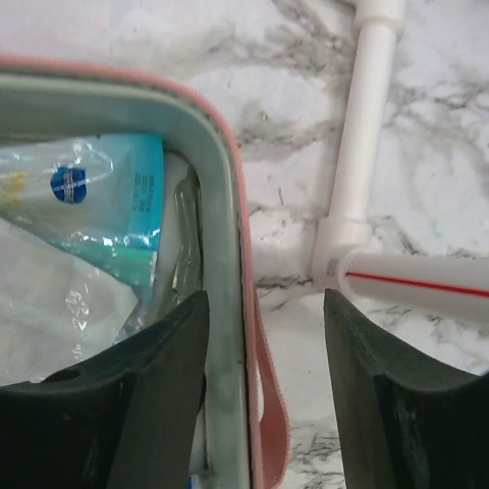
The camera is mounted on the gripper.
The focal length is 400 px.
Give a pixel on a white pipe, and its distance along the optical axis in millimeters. x=362, y=132, 250 mm
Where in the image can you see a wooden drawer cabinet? This image doesn't seem to have a wooden drawer cabinet in it.
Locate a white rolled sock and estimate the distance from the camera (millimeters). No white rolled sock in view, so I can't say.
